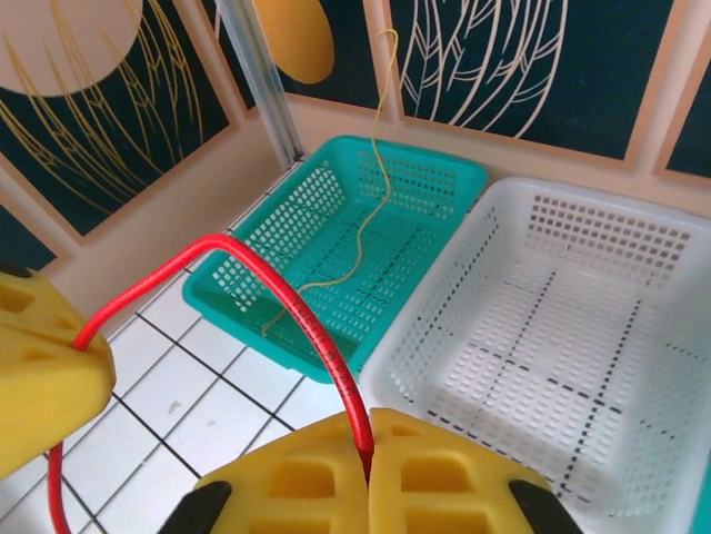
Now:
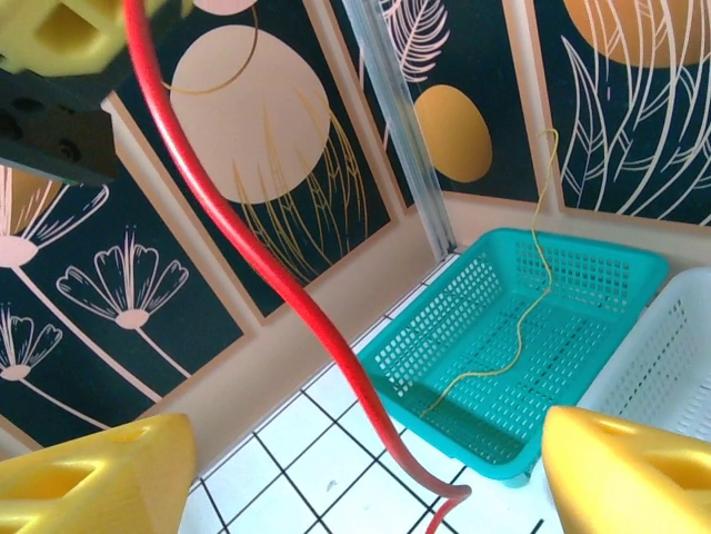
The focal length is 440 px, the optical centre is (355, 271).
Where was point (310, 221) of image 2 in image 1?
[129, 122]
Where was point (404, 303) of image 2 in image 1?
[247, 215]
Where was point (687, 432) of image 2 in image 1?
[491, 321]
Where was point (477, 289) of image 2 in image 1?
[319, 199]
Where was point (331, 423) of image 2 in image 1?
[172, 344]
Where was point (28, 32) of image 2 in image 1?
out of view
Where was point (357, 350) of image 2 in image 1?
[193, 268]
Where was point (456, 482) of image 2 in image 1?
[296, 390]
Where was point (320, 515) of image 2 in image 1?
[163, 437]
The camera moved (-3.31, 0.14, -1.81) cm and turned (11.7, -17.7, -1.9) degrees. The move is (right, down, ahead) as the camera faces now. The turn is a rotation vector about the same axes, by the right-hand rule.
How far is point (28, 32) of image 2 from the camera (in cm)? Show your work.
Same point in image 1: out of view, so can't triangulate
Depth ≈ 8.6 cm
